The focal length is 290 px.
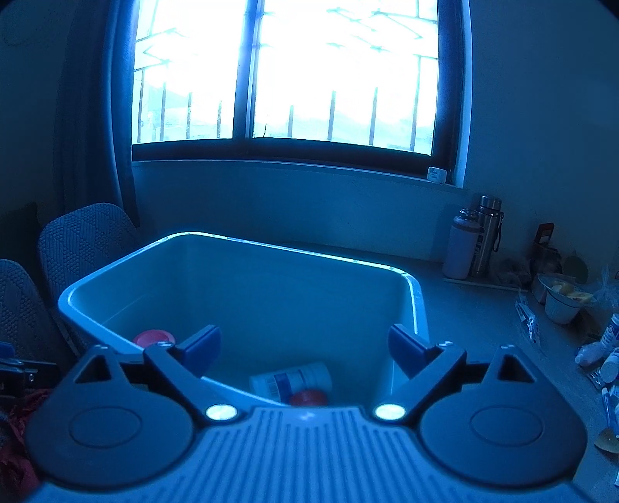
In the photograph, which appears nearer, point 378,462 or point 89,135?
point 378,462

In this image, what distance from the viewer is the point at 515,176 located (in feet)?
2.19

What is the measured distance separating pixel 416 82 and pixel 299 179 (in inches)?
21.09

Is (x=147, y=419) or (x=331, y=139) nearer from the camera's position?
(x=147, y=419)

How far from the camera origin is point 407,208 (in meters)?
0.79

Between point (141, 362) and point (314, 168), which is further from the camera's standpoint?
point (314, 168)

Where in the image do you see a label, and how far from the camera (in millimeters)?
(292,380), 308 millimeters

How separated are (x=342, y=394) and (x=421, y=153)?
0.80 meters

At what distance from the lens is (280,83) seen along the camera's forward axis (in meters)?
0.88

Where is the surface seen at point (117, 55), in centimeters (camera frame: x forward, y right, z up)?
(64.8, -66.9, 71.0)

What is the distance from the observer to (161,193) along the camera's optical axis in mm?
924

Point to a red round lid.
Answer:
[154, 337]

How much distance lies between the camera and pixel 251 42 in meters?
0.78

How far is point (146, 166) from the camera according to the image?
2.935ft

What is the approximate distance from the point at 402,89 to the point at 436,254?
22.17 inches

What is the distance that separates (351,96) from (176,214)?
73.1 cm

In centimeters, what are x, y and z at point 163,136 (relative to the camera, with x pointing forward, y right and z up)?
(103.8, -62.1, 51.8)

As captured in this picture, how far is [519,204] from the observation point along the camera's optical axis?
0.69 m

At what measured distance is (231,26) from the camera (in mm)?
798
